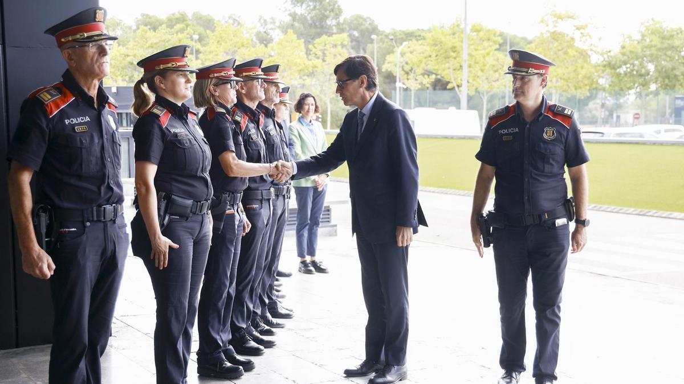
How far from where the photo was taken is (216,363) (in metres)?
4.55

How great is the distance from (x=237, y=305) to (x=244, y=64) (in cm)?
167

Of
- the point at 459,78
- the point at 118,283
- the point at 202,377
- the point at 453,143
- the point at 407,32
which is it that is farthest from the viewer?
the point at 407,32

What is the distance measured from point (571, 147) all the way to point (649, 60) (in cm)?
3421

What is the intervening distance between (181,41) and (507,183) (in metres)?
38.1

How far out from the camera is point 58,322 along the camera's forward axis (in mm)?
3543

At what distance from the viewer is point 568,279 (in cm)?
796

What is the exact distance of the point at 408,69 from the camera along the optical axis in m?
50.6

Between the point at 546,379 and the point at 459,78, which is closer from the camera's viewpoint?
the point at 546,379

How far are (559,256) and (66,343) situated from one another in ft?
8.87

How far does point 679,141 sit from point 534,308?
18.5 meters

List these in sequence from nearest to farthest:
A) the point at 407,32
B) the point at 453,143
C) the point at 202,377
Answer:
the point at 202,377 < the point at 453,143 < the point at 407,32

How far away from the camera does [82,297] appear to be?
11.5 feet

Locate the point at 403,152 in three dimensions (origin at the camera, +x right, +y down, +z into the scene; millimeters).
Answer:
(371, -239, 4449)

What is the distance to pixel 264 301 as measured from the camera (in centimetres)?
585

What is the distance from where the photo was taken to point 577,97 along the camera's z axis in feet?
105

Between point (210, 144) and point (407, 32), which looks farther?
point (407, 32)

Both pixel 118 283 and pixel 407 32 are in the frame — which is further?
pixel 407 32

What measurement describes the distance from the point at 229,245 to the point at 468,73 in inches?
1488

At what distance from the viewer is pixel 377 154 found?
4.50 m

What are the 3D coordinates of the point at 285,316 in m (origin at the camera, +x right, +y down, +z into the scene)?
(-0.46, 1.03, 6.13)

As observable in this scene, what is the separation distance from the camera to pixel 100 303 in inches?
145

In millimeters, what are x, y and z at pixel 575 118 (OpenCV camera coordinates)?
(1401, -441, 4453)
